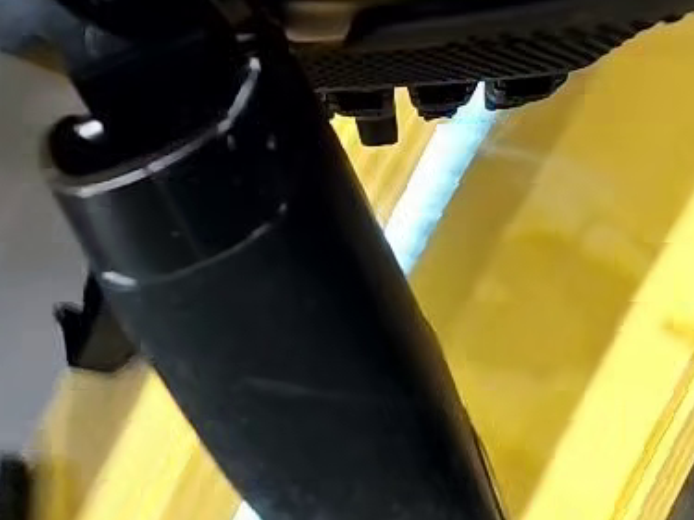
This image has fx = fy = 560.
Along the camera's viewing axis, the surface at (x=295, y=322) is 6.6 centimeters out.
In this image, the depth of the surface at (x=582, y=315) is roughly 54.3 centimeters.
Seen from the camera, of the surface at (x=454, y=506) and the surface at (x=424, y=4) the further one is the surface at (x=454, y=506).
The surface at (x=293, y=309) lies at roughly 6.5 centimeters from the camera.
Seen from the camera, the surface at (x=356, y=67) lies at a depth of 7.6 centimeters.
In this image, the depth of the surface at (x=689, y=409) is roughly 43.2 centimeters.
